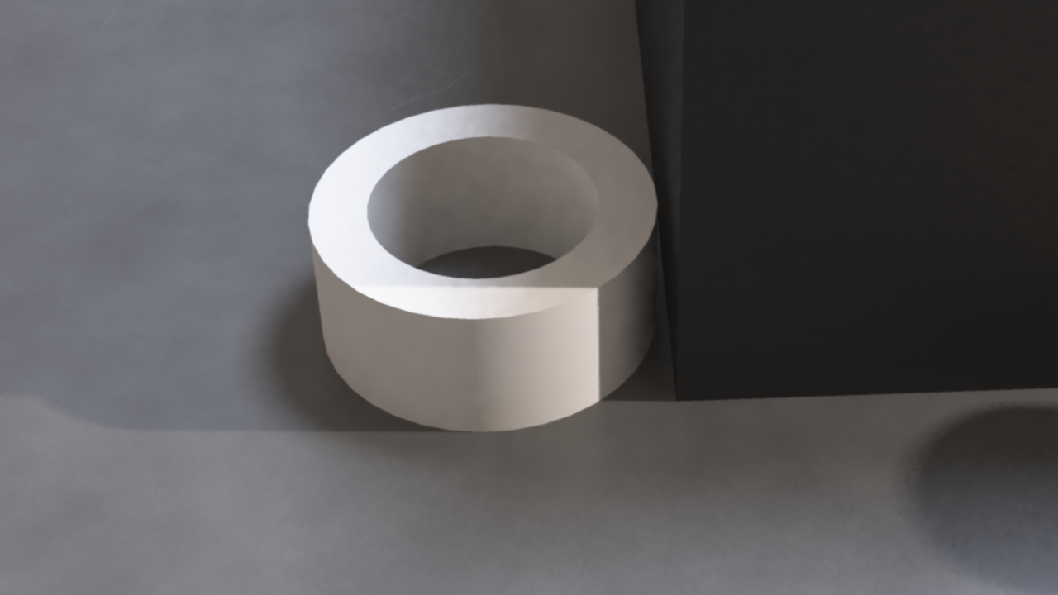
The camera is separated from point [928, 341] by 64.8 cm.
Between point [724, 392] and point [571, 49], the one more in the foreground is point [724, 392].
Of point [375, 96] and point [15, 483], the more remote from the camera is point [375, 96].
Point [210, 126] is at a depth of 78.9 cm.
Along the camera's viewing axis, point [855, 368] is 65.5 cm out.
